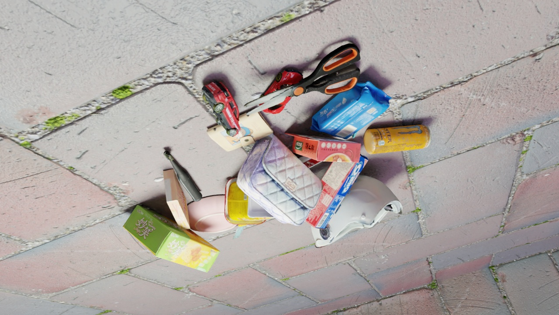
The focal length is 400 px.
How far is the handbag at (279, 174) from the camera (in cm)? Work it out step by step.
Edge pixels: (248, 153), (314, 207)
Physical size parallel to the image plane ≈ 18.7 cm
Size in the image = √((314 − 248)² + (207 − 153)²) = 85 px
Depth = focal length × physical size ÷ size in the image = 400 × 18.7 ÷ 85 = 88.0 cm
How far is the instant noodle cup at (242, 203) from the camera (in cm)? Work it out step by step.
Edge pixels: (227, 181), (265, 221)
Physical size parallel to the image plane ≈ 13.2 cm
Size in the image = √((265 − 227)² + (221 − 181)²) = 55 px
Depth = focal length × physical size ÷ size in the image = 400 × 13.2 ÷ 55 = 96.0 cm
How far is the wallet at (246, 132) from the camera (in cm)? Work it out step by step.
Edge pixels: (214, 142), (266, 121)
Physical size parallel to the image plane ≈ 11.5 cm
Size in the image = √((266 − 214)² + (142 − 121)²) = 56 px
Depth = focal length × physical size ÷ size in the image = 400 × 11.5 ÷ 56 = 82.1 cm
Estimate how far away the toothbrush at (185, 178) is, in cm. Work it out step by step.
Edge pixels: (164, 150), (200, 200)
Physical size parallel to the image plane ≈ 14.1 cm
Size in the image = √((200 − 164)² + (200 − 150)²) = 62 px
Depth = focal length × physical size ÷ size in the image = 400 × 14.1 ÷ 62 = 91.0 cm
